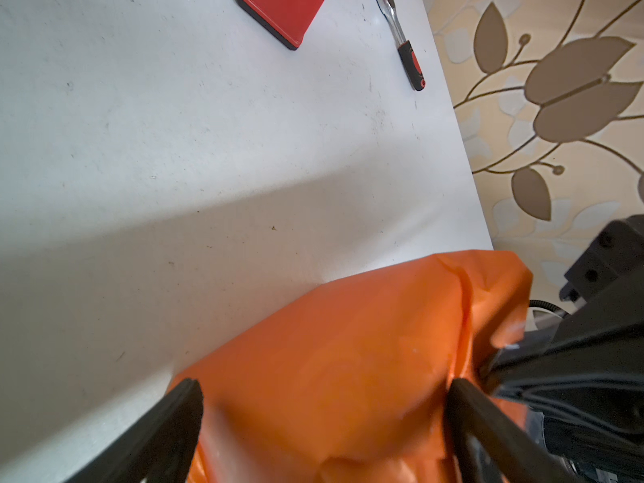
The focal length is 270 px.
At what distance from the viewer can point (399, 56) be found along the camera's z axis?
402 millimetres

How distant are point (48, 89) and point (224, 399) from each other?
6.38 inches

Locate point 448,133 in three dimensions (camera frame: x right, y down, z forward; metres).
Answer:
(0.236, -0.188, 0.494)

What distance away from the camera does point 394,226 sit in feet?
1.045

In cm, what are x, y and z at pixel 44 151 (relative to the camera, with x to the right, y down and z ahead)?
(-13.1, -4.0, 12.8)

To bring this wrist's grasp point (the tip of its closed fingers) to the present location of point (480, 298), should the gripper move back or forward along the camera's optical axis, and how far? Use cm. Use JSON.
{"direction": "forward", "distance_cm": 1.9}

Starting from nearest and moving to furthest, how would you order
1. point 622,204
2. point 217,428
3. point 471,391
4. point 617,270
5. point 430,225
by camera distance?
point 471,391 < point 217,428 < point 617,270 < point 430,225 < point 622,204

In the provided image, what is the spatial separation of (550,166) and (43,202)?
0.706m

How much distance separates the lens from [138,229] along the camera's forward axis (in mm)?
148

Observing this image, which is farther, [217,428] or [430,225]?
[430,225]

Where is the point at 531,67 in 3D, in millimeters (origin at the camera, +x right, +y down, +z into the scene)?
(391, -303, 495)

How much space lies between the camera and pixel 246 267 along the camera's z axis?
0.610 ft

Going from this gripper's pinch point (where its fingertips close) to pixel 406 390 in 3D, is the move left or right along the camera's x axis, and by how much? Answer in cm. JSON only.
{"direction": "right", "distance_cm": 2.6}

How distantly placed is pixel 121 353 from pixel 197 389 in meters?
0.073

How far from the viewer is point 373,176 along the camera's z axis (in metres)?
0.307

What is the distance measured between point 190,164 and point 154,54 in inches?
2.63

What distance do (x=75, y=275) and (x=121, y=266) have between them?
0.018 metres

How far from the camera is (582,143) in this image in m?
0.478

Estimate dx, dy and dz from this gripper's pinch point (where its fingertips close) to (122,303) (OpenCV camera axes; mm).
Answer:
(-103, -21, 46)

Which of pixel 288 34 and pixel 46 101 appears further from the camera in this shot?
pixel 288 34

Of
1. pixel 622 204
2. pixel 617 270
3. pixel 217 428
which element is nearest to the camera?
pixel 217 428

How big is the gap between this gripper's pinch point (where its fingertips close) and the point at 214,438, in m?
0.051

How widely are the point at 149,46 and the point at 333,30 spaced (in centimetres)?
21.0

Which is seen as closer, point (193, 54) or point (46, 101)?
point (46, 101)

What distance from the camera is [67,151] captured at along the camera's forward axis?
0.134m

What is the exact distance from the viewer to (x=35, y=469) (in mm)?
113

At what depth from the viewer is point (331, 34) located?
297mm
